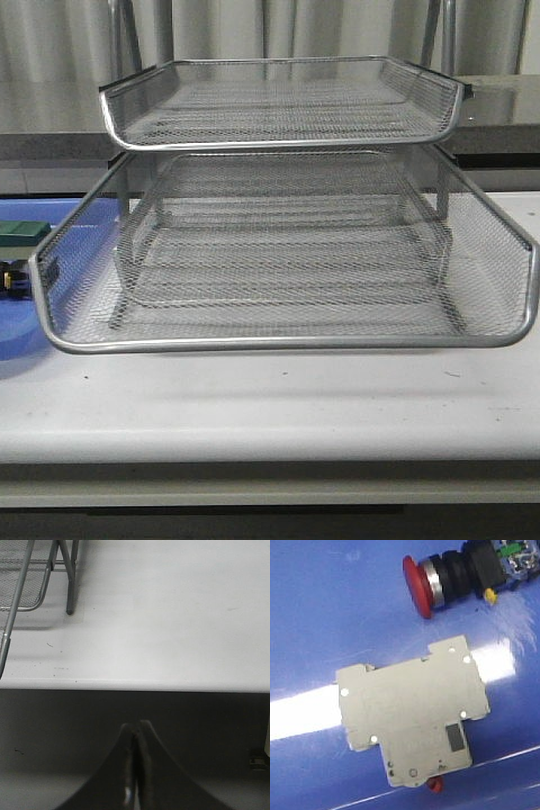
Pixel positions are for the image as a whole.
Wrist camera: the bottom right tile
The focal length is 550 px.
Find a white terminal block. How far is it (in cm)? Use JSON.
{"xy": [411, 724], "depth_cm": 29.3}
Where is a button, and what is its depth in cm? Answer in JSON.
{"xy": [467, 570], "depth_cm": 31.6}
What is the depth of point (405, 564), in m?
0.316
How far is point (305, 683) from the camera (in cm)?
33.8
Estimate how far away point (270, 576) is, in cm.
35.2
